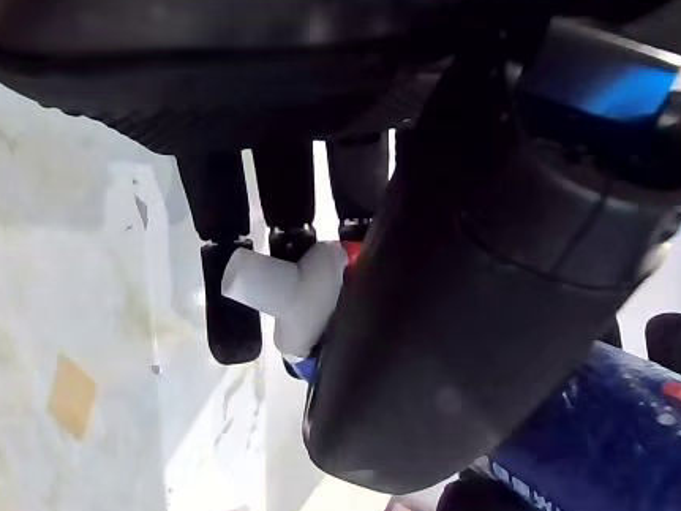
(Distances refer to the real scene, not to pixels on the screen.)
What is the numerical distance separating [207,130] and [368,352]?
0.048 metres

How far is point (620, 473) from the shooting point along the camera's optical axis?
7.1 cm

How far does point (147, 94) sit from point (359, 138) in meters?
0.063

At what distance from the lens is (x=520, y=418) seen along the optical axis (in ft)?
0.225

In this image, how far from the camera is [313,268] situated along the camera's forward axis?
4.51 inches

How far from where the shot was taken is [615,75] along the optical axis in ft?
0.158

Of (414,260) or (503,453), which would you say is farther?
(503,453)

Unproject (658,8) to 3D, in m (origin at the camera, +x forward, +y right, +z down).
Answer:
(0.048, 0.031, -0.024)

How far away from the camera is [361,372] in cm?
7.2

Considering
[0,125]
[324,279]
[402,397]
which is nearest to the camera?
[402,397]

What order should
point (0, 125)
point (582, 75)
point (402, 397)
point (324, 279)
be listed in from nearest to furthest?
point (582, 75), point (402, 397), point (324, 279), point (0, 125)

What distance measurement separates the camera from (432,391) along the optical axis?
6.7 cm

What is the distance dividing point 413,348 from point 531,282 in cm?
1.8

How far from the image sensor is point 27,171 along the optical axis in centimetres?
19.3

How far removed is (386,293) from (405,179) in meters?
0.015

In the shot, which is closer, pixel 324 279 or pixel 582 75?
pixel 582 75

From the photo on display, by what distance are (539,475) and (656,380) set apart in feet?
0.081

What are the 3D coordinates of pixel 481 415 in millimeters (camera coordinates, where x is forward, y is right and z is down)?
(68, 20, 23)

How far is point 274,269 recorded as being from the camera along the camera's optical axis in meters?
0.120

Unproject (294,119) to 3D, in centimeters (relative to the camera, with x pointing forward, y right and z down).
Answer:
(8.2, -0.8, -2.3)

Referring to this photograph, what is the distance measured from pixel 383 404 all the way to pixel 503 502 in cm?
3.6

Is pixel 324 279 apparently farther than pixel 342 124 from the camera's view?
Yes

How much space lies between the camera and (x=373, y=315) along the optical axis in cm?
6.6
